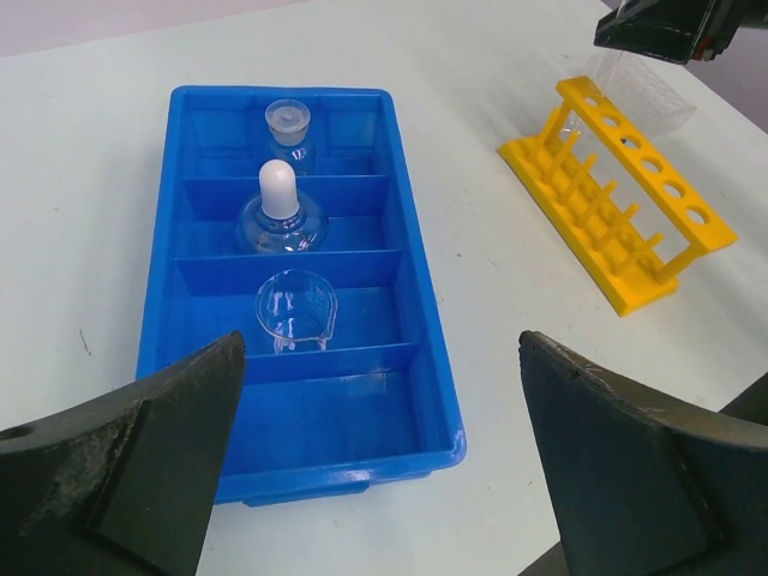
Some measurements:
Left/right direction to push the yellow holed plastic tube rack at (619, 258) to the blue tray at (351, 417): left.
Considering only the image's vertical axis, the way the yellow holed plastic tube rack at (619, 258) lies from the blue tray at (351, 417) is up.
